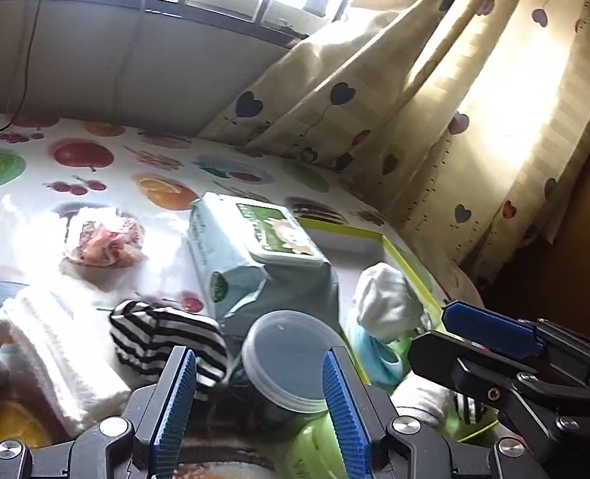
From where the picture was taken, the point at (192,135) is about 63.8 centimetres away.
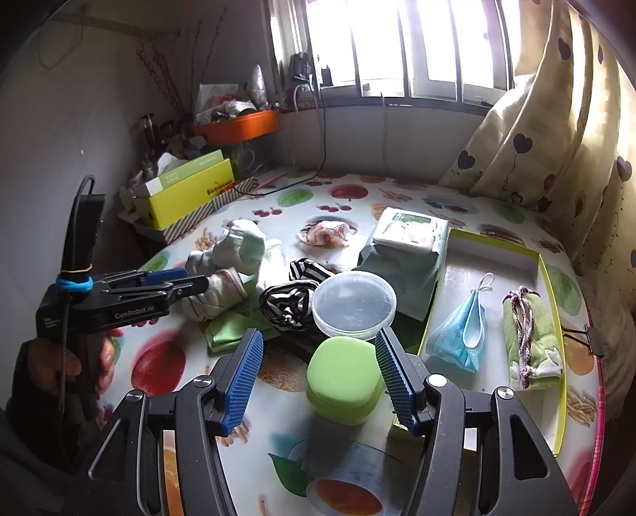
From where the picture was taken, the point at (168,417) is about 6.0 centimetres away.
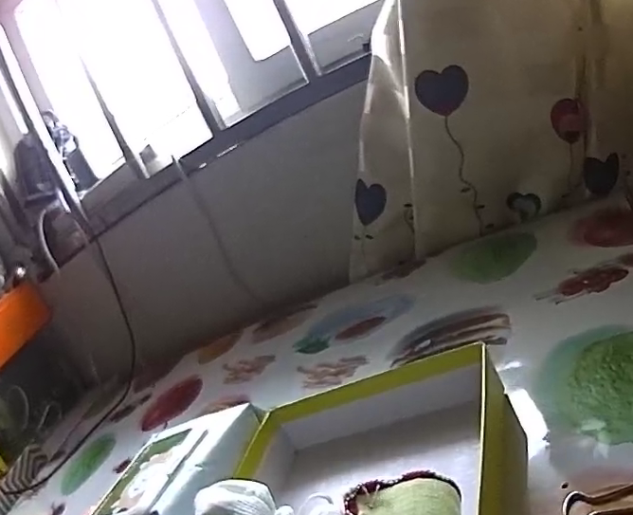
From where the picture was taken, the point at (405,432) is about 32.5 centimetres away.
